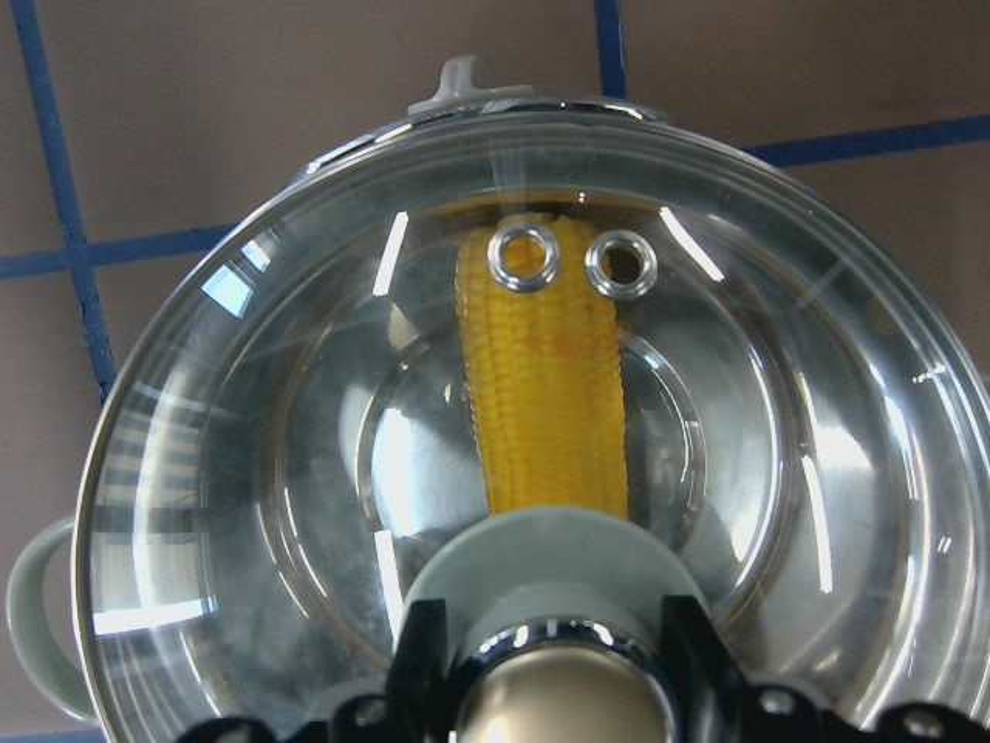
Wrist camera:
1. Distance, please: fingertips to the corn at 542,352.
8.6 cm.
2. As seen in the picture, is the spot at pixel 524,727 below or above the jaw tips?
Below.
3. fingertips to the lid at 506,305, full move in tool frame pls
Left by 1.0 cm, up by 7.3 cm and forward by 6.3 cm.
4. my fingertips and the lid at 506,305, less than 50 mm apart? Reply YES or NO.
NO.
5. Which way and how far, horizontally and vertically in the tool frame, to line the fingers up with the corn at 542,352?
Right by 0.1 cm and up by 5.9 cm.
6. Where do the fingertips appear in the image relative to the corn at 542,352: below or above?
Below.
